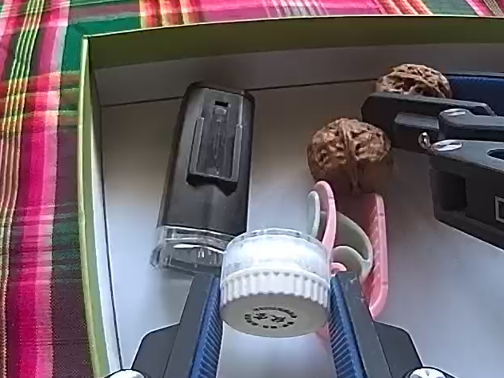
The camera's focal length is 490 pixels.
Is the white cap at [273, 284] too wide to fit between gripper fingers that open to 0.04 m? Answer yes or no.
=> no
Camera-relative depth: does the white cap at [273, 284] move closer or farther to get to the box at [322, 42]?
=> farther
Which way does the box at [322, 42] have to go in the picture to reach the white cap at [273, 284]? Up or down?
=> down
